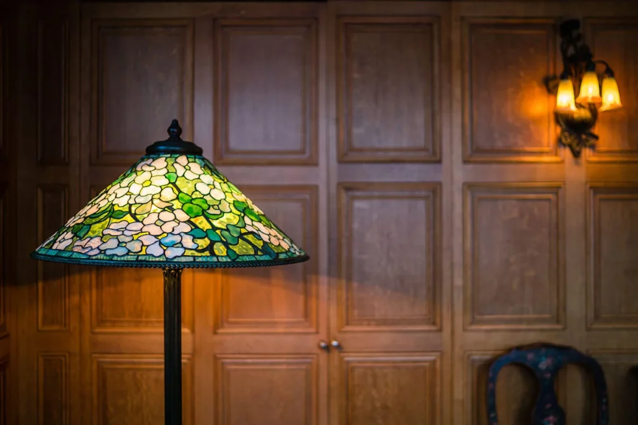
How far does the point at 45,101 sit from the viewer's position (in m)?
1.97

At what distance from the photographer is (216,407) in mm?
1957

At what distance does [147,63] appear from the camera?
6.51ft

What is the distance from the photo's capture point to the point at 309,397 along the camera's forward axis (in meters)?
1.96

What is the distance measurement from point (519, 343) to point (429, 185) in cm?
77

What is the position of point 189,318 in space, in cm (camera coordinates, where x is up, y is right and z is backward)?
(-44, -54, -195)

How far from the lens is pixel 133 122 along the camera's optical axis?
1974mm

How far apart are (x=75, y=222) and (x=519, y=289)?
67.7 inches

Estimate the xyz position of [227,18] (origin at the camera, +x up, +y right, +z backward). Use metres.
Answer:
(0.82, -0.39, -1.98)

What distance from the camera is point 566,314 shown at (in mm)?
1975

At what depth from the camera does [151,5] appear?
1.98 m

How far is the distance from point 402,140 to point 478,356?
969mm

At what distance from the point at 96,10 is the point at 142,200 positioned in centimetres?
143

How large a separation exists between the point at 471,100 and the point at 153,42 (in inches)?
54.2

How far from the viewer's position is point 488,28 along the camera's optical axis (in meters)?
2.00

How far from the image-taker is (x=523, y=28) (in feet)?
6.55

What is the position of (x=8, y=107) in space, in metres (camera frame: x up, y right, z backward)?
(0.43, -1.28, -1.92)

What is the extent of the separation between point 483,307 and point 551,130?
0.81 m
